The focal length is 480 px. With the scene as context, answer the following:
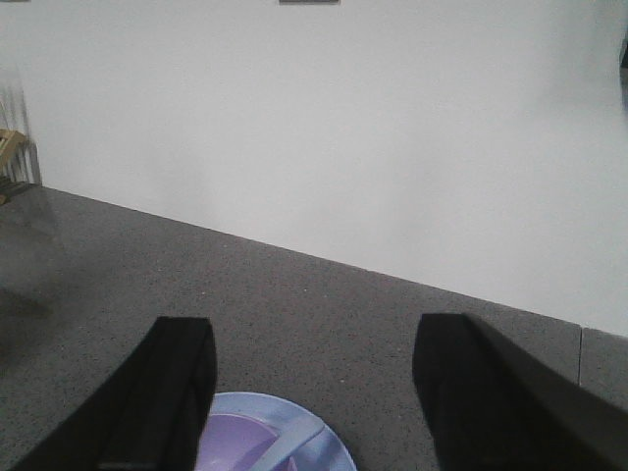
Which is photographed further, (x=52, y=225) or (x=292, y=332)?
(x=52, y=225)

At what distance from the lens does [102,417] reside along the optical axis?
76mm

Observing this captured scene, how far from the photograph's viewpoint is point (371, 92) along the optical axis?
1.951 feet

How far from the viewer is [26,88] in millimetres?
897

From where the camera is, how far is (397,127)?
0.597 meters

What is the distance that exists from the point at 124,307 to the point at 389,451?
1.264ft

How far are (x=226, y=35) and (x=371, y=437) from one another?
52.6cm

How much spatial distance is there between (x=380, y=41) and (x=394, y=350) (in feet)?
1.179

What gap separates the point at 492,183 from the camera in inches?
22.55

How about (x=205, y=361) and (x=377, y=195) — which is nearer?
(x=205, y=361)

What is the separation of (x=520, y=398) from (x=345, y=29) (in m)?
0.560

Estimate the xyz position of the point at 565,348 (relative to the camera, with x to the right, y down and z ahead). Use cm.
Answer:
(28.8, 14.7, 55.8)

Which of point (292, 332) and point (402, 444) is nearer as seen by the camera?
point (402, 444)

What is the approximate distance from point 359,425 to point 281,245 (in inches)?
14.03

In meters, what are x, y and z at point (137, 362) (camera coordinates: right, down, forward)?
(-0.033, 0.027, 0.091)

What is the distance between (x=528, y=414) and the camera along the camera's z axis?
0.077 meters

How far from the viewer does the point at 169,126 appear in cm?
77.3

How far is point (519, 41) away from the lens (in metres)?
0.499

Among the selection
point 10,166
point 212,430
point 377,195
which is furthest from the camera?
point 10,166

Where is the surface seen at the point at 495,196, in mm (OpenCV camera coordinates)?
(215, -28, 577)

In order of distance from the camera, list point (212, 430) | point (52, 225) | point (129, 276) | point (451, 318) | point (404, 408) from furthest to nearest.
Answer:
point (52, 225), point (129, 276), point (404, 408), point (212, 430), point (451, 318)

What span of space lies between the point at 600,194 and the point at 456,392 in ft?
1.712

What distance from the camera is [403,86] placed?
57.4cm
